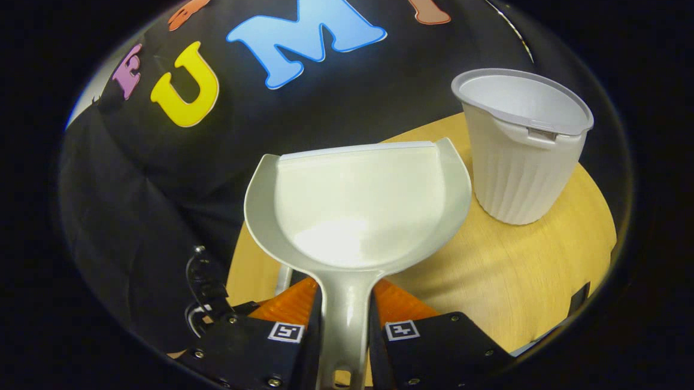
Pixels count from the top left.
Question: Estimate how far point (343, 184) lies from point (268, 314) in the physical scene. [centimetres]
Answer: 13.7

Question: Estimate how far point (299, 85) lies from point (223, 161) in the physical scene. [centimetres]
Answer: 40.8

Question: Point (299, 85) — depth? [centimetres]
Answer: 44.6

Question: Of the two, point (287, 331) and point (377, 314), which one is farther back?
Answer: point (377, 314)

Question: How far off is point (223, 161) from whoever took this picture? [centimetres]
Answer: 58.5

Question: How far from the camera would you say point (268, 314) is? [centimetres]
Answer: 8.1

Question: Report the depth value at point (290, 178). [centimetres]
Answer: 18.5

